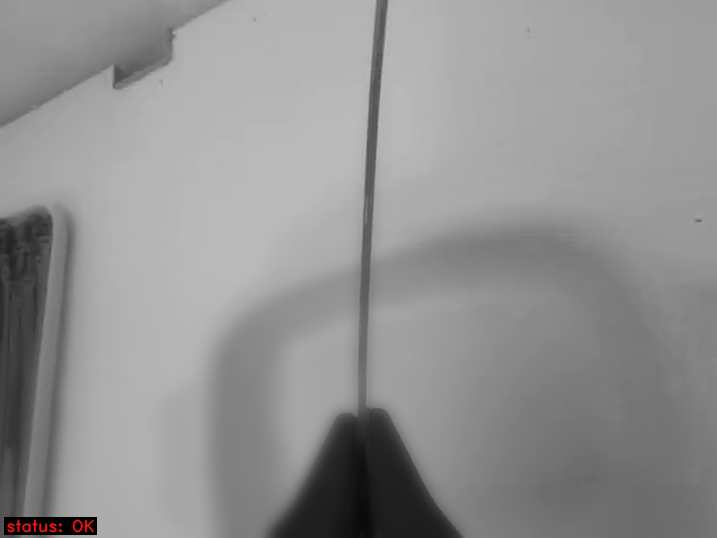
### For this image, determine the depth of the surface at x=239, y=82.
Approximately 30.6 cm.

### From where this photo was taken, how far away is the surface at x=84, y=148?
Estimated at 36.1 cm.

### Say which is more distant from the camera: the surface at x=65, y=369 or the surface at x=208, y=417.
The surface at x=65, y=369 is the more distant one.

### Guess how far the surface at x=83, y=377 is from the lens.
That's 29.4 cm.

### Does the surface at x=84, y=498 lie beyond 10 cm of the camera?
yes

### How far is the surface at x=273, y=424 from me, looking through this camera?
Its depth is about 22.4 cm.

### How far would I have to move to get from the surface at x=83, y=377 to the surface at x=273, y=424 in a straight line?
15.9 cm or so.

